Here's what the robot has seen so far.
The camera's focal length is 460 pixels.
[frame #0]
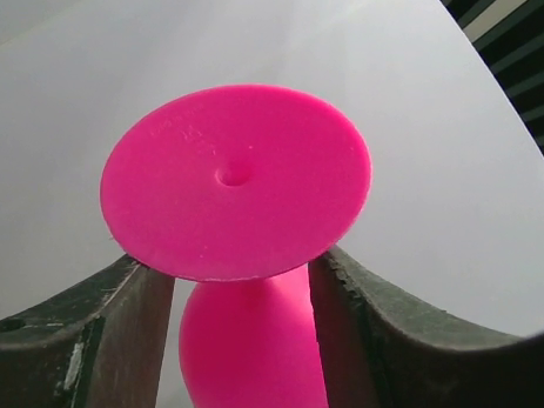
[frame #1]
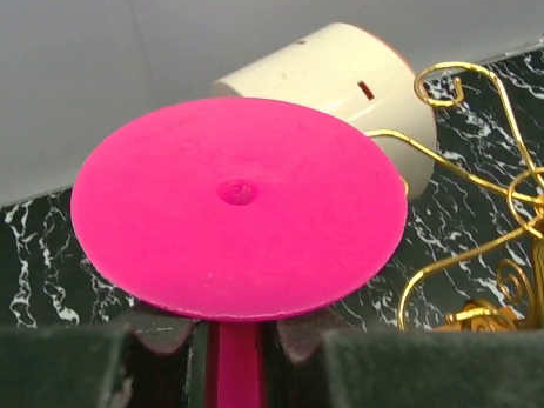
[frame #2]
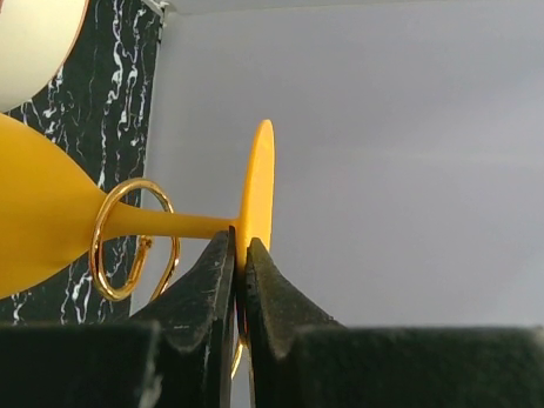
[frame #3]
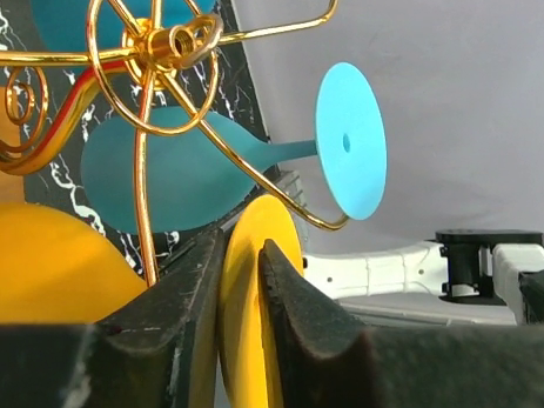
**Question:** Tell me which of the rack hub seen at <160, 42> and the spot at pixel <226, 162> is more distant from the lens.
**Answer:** spot at pixel <226, 162>

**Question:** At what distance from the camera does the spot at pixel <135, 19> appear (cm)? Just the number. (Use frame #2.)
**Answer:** 70.7

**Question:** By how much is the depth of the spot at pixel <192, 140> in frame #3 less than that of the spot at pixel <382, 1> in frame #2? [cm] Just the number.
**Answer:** 47.5

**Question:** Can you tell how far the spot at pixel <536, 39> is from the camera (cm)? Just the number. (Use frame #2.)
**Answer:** 65.4

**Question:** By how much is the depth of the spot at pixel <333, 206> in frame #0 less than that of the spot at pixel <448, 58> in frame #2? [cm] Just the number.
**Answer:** 57.3

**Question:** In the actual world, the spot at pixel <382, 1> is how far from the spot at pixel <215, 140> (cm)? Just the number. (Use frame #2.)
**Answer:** 34.9

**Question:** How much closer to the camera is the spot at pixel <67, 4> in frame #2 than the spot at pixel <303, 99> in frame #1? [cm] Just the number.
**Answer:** 21.5

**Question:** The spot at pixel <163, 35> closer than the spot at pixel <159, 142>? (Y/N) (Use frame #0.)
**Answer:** N.

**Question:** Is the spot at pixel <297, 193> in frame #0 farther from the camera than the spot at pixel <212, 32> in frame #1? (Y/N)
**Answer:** N.

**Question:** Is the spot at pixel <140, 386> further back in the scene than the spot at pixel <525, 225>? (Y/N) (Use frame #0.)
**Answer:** N.

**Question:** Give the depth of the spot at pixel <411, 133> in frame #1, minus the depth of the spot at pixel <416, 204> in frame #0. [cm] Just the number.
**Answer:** -19.9

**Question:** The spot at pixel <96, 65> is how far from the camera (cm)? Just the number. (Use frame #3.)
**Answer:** 13.0

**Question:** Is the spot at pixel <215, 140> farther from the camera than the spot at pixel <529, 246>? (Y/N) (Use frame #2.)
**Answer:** Y.

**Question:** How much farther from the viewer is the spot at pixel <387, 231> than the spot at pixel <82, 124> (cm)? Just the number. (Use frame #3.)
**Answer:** 32.6

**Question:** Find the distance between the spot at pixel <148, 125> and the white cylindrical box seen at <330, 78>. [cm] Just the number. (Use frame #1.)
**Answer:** 37.7

